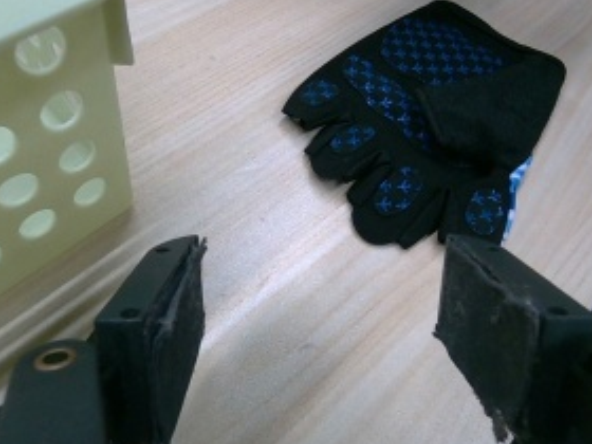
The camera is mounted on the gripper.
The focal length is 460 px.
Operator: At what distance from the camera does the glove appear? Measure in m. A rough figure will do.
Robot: 0.17 m
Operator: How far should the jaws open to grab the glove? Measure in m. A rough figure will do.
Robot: 0.08 m
